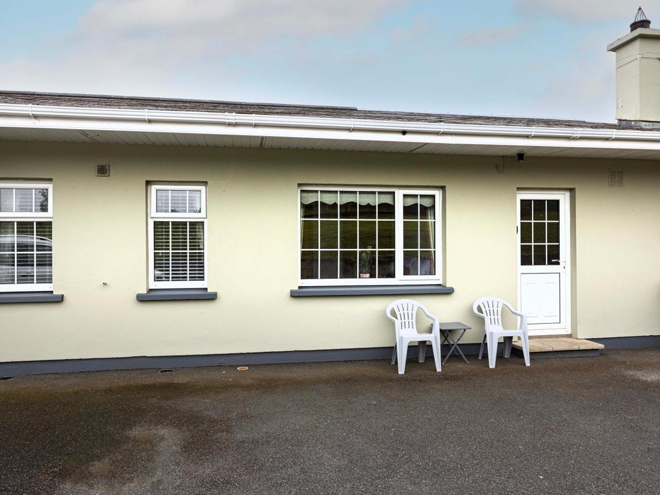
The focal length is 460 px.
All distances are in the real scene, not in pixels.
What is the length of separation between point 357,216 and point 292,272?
3.77ft

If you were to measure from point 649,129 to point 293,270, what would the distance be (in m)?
4.79

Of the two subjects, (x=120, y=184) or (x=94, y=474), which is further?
(x=120, y=184)

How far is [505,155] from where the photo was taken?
6.16 m

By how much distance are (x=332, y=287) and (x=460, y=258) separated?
177 centimetres

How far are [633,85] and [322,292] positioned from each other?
615 centimetres

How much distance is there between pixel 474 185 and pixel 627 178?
92.3 inches

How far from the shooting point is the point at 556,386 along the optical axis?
4.80 m

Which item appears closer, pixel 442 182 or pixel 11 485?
pixel 11 485

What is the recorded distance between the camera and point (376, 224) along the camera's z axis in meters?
6.11

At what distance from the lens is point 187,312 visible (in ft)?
18.3

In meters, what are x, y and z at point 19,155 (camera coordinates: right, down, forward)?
(-3.55, -1.05, 5.27)

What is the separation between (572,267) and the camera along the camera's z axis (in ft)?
21.1

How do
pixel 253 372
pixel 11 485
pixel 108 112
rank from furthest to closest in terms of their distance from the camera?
pixel 253 372 > pixel 108 112 > pixel 11 485

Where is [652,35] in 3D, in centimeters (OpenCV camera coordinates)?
(507, -334, 713)

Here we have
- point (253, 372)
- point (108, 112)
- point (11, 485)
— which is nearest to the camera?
point (11, 485)

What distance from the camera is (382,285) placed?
241 inches

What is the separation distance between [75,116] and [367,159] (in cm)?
329

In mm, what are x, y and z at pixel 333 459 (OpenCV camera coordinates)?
(24, 1457, 3135)

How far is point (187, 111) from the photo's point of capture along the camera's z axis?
473cm

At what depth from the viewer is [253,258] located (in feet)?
18.8

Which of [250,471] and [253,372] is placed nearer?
[250,471]

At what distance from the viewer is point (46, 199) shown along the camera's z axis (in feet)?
17.8
